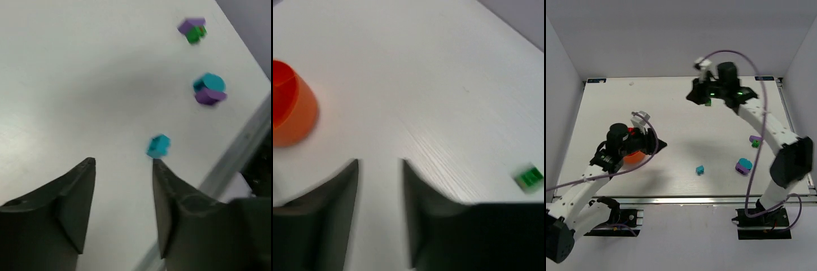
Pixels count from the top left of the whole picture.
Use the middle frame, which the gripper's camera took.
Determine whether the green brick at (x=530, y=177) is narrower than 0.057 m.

Yes.

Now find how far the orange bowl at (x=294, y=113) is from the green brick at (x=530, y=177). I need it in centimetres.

Approximately 41.3 cm.

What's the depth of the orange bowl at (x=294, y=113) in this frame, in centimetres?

The orange bowl at (x=294, y=113) sits about 37.6 cm away.

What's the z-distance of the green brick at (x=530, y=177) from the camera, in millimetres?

About 368 mm from the camera.

